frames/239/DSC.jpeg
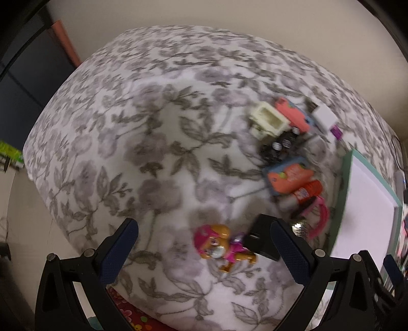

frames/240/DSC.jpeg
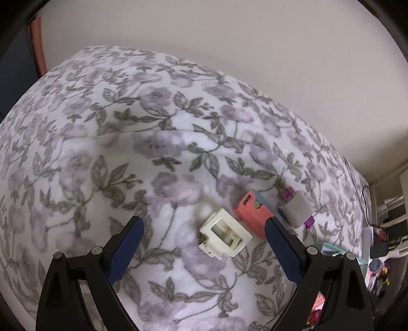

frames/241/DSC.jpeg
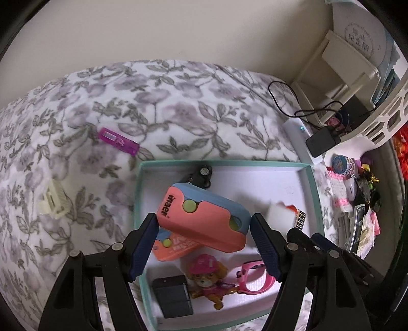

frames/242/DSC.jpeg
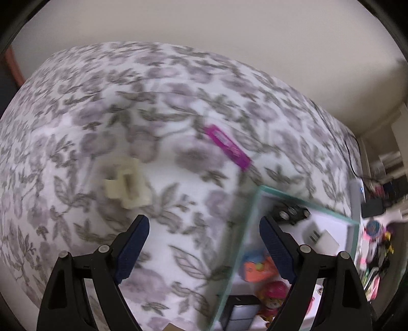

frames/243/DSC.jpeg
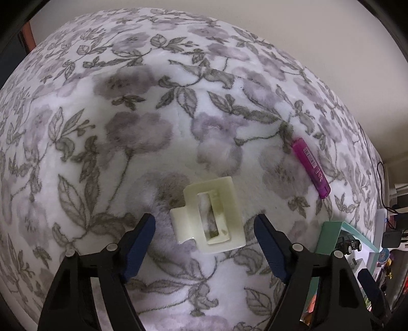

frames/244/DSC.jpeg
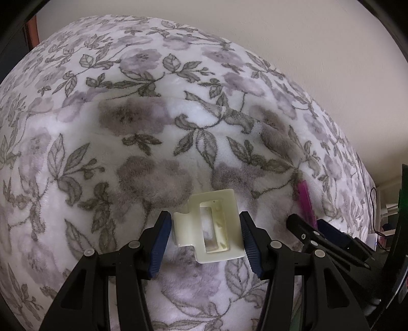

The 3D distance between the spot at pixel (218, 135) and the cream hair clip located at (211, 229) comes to 9 centimeters.
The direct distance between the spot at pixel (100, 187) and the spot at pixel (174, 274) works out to 10 centimeters.
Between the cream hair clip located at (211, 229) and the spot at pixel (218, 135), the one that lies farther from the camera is the spot at pixel (218, 135).
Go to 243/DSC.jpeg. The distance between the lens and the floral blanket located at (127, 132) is 13 centimeters.
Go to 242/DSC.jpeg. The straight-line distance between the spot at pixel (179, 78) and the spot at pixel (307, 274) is 33 centimeters.
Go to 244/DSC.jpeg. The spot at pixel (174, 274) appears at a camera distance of 11 centimeters.
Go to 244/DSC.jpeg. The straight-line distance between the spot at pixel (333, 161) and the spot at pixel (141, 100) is 32 centimeters.
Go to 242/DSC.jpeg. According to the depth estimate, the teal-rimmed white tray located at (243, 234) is 17 centimeters from the camera.
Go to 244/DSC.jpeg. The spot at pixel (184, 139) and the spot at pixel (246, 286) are 16 centimeters apart.
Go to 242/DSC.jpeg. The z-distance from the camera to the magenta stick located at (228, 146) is 22 centimeters.
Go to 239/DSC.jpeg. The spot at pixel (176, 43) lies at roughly 32 centimeters from the camera.
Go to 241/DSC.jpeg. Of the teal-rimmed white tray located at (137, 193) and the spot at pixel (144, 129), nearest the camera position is the teal-rimmed white tray located at (137, 193).
